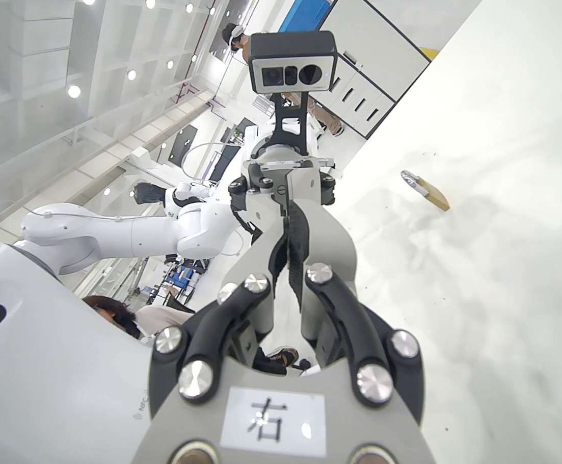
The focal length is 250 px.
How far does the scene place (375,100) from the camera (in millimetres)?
1716

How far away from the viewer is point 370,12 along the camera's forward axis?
1.45 metres

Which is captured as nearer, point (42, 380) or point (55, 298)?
point (42, 380)

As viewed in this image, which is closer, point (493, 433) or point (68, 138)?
point (493, 433)

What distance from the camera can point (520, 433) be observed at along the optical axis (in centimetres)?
14.9

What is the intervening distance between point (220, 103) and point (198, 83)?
766 mm

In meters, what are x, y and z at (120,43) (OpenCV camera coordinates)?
(-2.658, -3.123, 3.532)

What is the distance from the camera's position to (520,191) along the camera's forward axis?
8.38 inches

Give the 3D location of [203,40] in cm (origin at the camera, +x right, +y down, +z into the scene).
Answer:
(-188.2, -467.0, 538.8)

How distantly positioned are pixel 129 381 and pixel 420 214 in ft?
1.59

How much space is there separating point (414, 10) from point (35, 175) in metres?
5.91

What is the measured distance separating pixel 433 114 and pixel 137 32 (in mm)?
5394

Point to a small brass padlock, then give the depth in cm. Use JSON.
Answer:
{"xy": [428, 190], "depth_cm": 27.5}

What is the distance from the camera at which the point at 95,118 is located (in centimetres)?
386.4

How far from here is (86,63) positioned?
323.0 cm

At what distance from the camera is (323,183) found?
0.20 metres

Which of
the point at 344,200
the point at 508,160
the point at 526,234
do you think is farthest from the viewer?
the point at 344,200

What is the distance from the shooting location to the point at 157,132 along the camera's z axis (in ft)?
17.78
